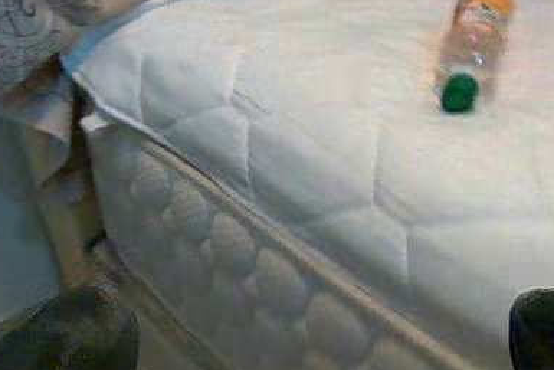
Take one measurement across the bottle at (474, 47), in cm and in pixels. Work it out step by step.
True span: about 5.0 cm
Endpoints: (445, 38), (500, 55)
Span in the image = sqrt((500 - 445)^2 + (55 - 38)^2) = 58 px
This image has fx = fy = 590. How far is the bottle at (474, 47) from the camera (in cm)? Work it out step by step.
Distance from the camera = focal length * true span / span in the image = 590 * 5.0 / 58 = 50.9 cm
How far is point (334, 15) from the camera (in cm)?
65.7
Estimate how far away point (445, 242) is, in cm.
38.0
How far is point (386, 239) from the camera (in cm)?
40.5
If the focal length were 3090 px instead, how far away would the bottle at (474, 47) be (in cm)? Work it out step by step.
Distance from the camera = focal length * true span / span in the image = 3090 * 5.0 / 58 = 266.4 cm
